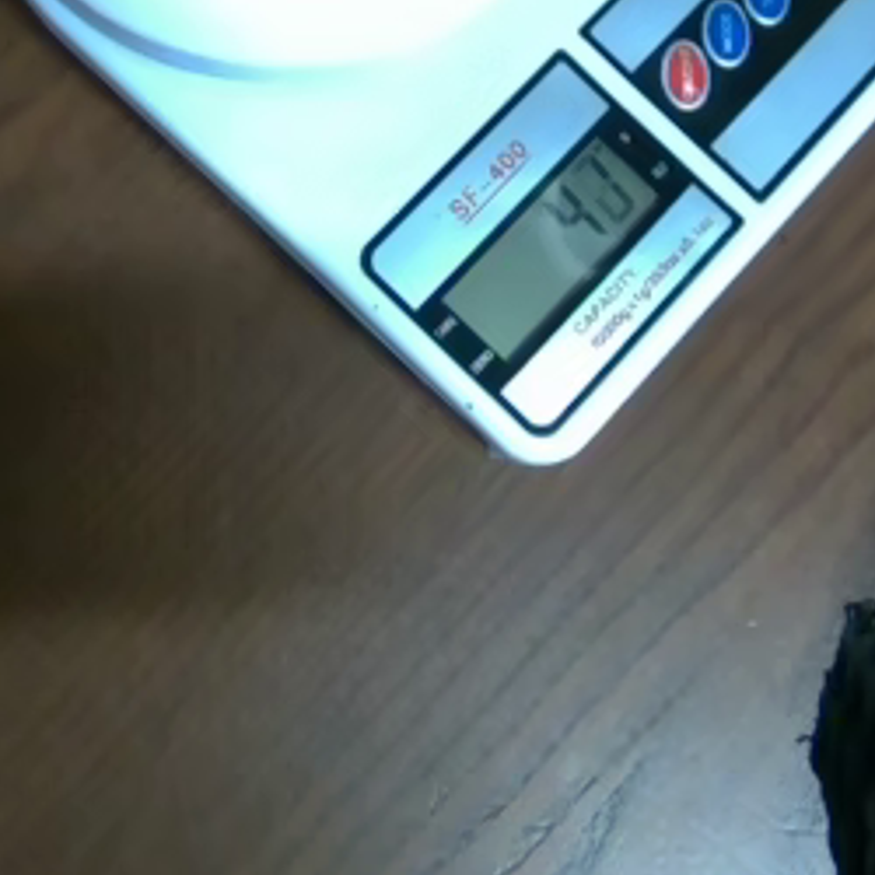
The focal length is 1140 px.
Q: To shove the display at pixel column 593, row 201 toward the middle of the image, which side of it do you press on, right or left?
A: right
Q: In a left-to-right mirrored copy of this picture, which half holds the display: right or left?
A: left
